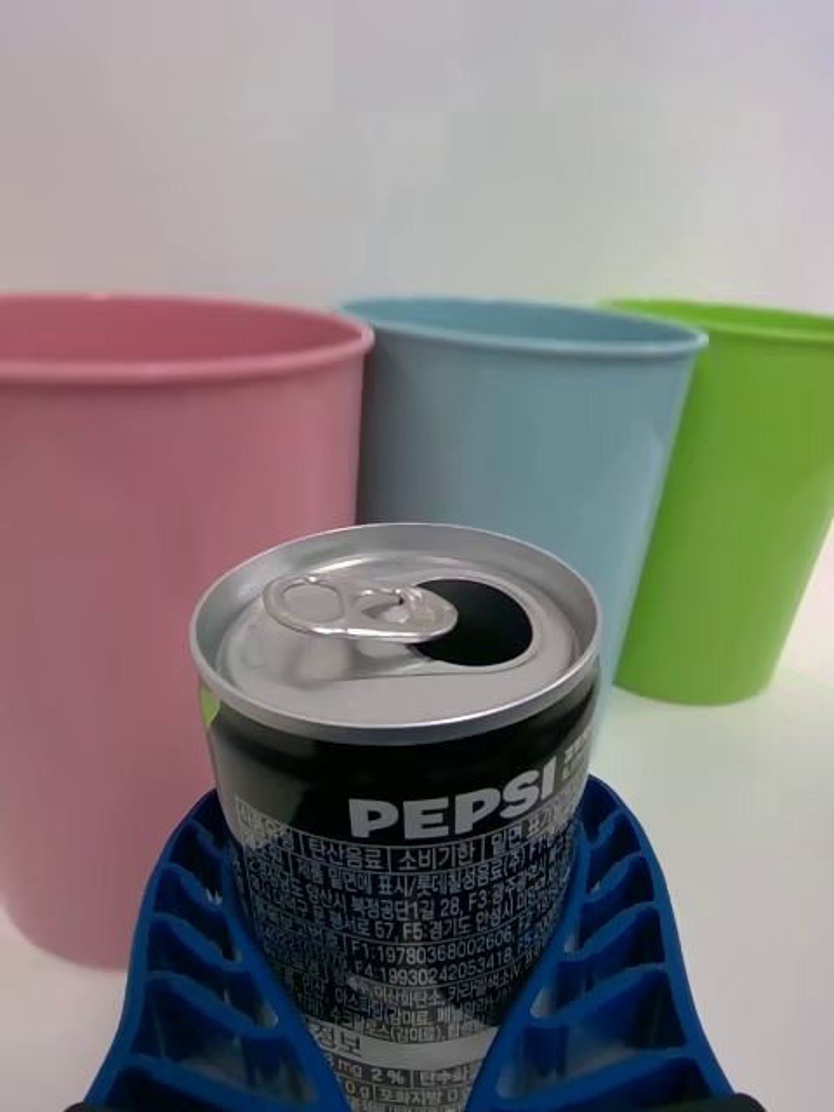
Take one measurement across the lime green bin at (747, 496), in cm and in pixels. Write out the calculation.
Real size ≈ 26.4 cm
Edges: (724, 306), (724, 702)
Size in the image = 702 − 306 = 396 px
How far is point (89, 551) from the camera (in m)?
0.179
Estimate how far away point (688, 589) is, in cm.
39.3
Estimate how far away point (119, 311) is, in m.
0.288
